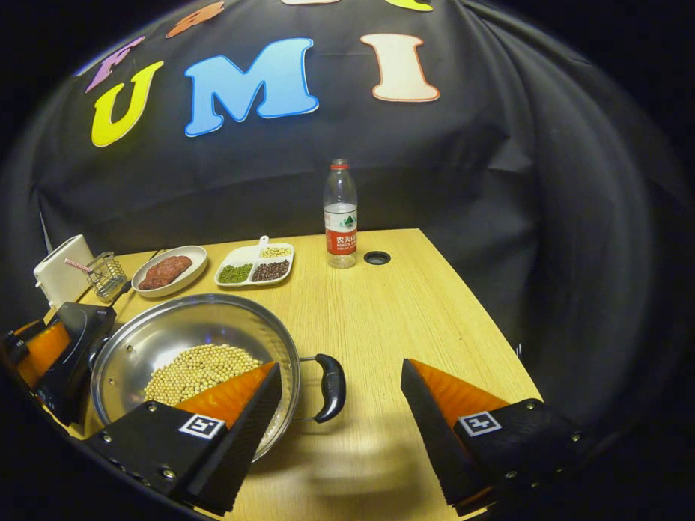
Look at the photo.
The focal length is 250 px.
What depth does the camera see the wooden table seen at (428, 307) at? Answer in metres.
0.351
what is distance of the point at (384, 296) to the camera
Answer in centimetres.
38.6
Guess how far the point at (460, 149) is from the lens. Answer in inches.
19.5
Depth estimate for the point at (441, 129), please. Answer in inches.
18.7
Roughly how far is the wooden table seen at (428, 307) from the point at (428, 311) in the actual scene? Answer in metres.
0.009
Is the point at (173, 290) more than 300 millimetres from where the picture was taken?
yes
